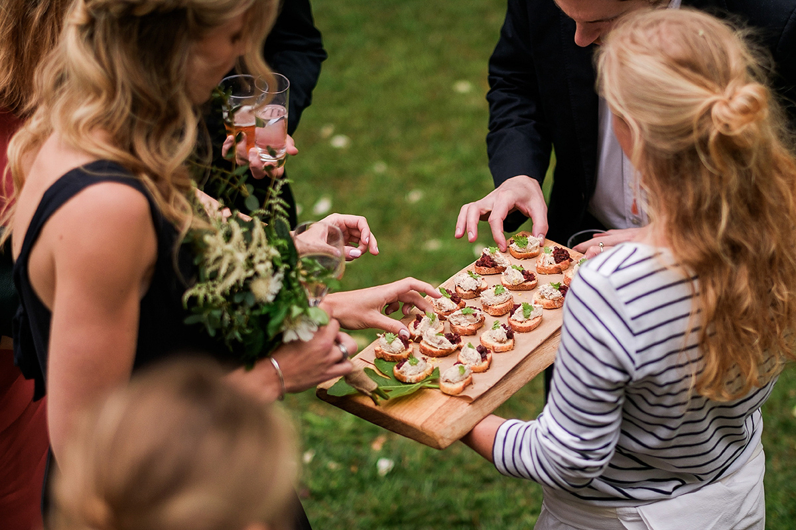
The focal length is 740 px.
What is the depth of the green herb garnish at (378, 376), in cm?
244.5
